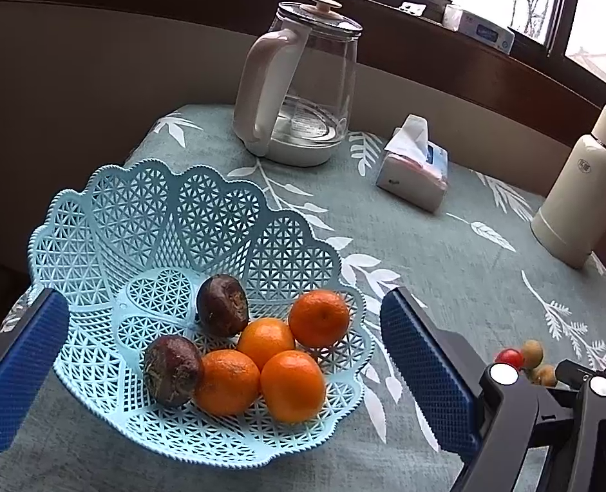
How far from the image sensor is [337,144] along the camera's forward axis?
513 millimetres

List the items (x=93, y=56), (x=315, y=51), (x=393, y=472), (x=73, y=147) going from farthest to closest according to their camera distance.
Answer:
(x=73, y=147) → (x=93, y=56) → (x=315, y=51) → (x=393, y=472)

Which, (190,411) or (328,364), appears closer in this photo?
(190,411)

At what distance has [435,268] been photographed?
413 millimetres

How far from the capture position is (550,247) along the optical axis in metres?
0.55

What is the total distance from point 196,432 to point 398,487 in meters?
0.13

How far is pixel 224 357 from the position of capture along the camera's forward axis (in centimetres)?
21.3

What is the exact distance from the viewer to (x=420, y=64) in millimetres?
644

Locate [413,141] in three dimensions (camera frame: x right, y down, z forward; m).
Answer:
(0.166, -0.146, 0.552)

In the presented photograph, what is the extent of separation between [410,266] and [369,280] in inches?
2.36

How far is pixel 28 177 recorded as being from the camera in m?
0.73

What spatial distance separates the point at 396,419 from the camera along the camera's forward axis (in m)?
0.26

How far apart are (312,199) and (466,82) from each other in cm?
45.6

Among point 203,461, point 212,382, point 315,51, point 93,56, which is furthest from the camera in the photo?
point 93,56

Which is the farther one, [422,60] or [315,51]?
[422,60]

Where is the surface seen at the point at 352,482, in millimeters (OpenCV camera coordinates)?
(37, 146, 213)

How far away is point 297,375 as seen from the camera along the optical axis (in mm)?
206

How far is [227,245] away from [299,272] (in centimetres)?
6.1

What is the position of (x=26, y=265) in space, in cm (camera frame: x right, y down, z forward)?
(-73.4, 8.0, 88.5)

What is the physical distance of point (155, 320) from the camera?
244 mm

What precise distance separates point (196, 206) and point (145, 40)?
0.48 m

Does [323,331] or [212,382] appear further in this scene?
[323,331]

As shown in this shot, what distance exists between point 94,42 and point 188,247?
54.5cm
